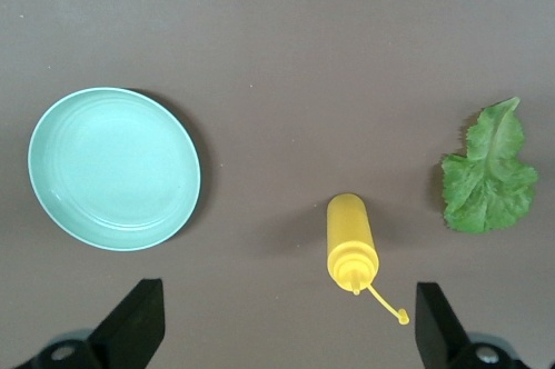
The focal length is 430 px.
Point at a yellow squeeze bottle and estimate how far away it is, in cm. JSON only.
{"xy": [353, 258], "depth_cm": 38.0}
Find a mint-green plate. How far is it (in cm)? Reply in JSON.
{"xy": [115, 167], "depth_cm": 51.4}
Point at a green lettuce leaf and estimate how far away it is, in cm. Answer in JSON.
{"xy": [488, 188], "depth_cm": 51.4}
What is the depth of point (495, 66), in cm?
49.1
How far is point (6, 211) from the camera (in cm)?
53.4
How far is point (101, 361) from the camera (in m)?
0.111
